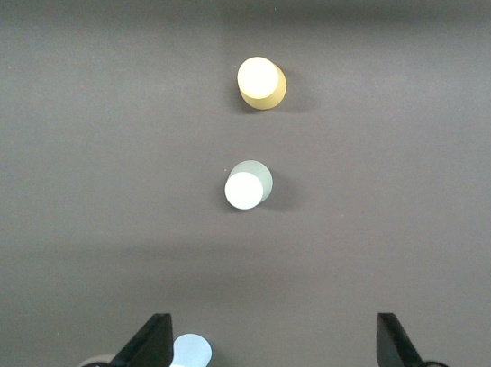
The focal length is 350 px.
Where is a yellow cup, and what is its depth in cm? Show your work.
Pixel: (261, 83)
Edge pixels: (244, 99), (278, 66)
Apparent span = √((278 - 244)² + (99 - 66)²) = 47 px
Actual span ≈ 6.7 cm
Depth = focal length × actual span / apparent span = 350 × 6.7 / 47 = 49.9 cm
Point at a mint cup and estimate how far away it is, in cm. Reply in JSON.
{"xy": [247, 184], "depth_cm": 50.0}
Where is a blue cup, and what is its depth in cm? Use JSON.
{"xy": [185, 365], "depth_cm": 58.2}
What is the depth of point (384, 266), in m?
0.62
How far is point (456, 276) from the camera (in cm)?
62.4
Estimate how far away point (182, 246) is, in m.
0.62
